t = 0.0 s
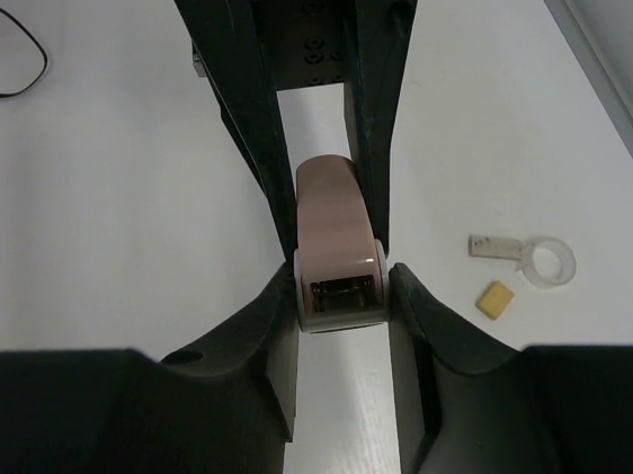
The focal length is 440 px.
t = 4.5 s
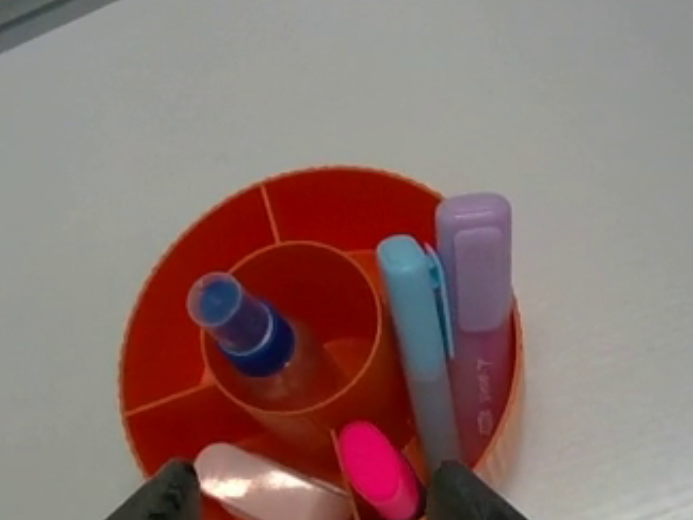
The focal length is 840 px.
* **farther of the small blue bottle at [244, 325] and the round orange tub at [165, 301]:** the round orange tub
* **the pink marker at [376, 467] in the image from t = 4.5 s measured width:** 19 mm
